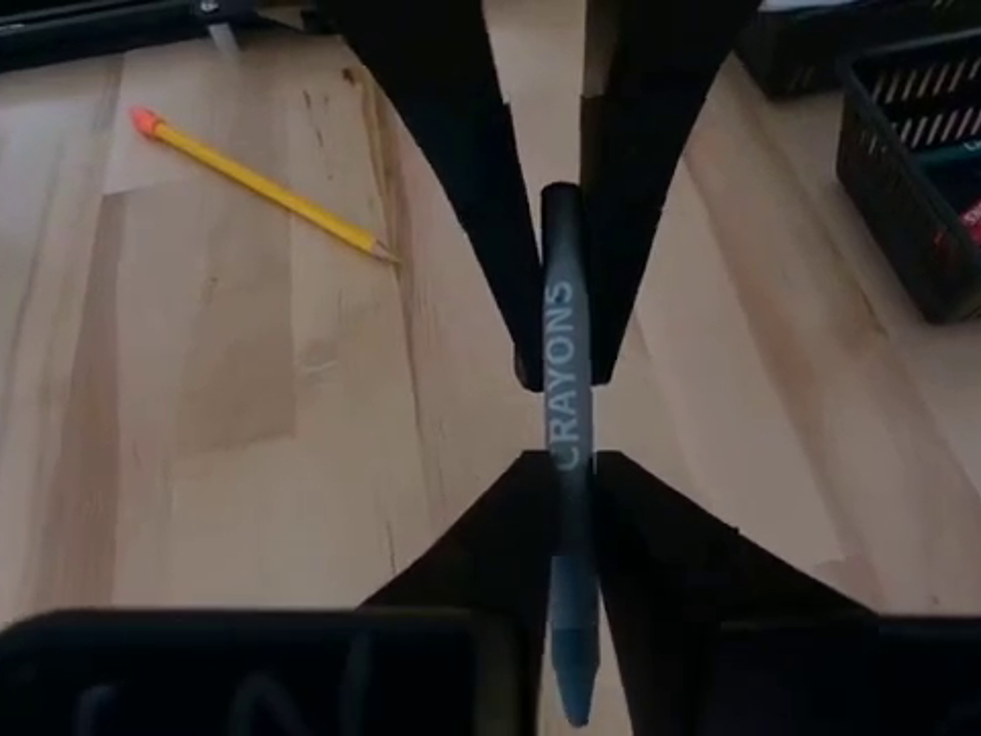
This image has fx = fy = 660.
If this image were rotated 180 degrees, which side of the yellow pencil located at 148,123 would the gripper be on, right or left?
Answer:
Left
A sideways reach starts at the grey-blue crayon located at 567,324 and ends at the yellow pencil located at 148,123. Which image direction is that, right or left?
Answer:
Left
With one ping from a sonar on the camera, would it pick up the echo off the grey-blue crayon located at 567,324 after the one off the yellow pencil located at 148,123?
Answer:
No
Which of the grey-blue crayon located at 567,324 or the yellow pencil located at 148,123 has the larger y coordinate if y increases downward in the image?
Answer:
The grey-blue crayon
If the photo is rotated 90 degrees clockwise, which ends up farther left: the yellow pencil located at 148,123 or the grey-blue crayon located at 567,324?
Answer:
The grey-blue crayon
